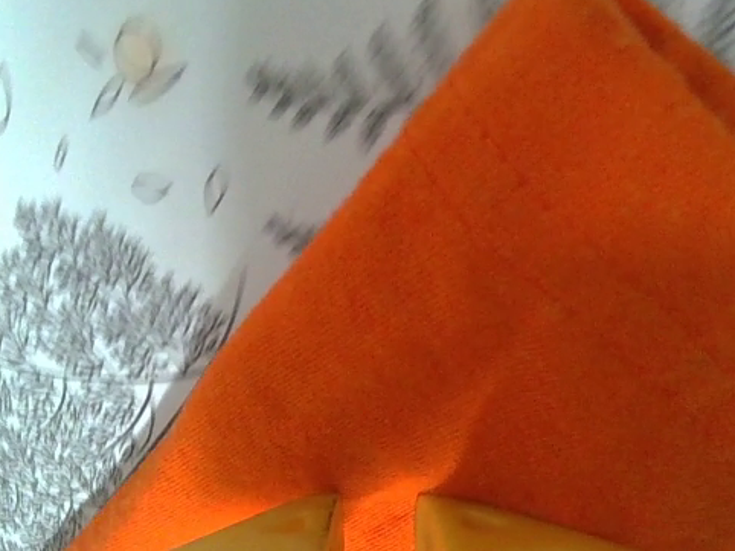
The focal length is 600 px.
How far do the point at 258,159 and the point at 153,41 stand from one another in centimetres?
2.2

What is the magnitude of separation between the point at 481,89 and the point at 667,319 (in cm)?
3.3

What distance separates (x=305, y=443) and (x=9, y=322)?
0.234ft

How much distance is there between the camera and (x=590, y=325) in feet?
0.23

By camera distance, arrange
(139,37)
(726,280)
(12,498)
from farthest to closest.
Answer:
(12,498) > (139,37) > (726,280)

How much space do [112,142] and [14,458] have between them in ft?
0.29

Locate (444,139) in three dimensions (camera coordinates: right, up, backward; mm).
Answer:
(9, 15, -68)

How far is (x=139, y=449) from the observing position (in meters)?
0.12

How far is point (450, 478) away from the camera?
0.08 metres

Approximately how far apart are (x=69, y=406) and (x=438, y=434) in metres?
0.08

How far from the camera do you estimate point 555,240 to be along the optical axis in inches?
2.61

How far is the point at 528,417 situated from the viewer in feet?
0.25

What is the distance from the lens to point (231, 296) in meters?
0.09

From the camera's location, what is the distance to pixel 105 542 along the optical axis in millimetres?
123

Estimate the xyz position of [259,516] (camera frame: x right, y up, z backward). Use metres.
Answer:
(-0.015, -0.033, -0.080)

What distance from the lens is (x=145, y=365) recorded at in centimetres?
10.7

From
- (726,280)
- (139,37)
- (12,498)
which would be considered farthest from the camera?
(12,498)

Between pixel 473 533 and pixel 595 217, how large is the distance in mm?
41

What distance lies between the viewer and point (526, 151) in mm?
64

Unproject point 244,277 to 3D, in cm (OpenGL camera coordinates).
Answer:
(-1.8, 0.0, -9.0)

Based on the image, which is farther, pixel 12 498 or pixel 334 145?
pixel 12 498

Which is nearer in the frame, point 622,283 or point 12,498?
point 622,283
